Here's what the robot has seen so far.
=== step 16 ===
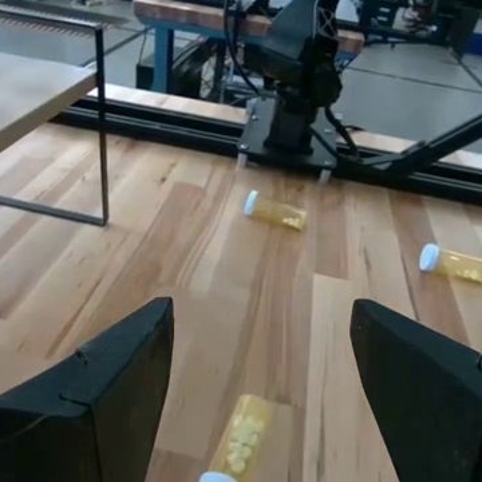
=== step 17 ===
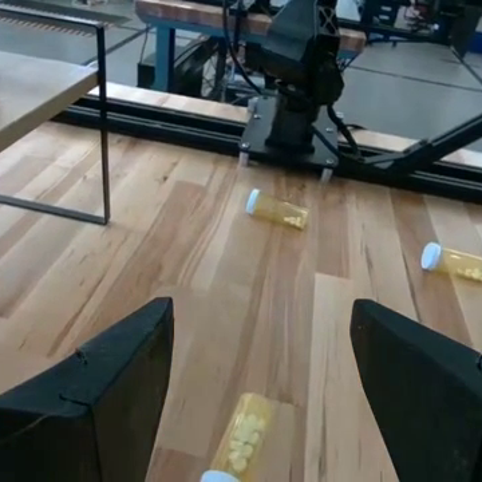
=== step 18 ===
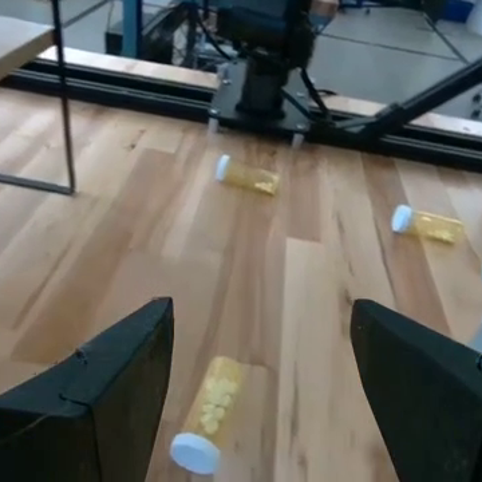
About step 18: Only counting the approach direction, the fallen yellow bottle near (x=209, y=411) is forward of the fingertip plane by 0.11 meters.
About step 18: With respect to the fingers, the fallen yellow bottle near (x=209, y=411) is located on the left.
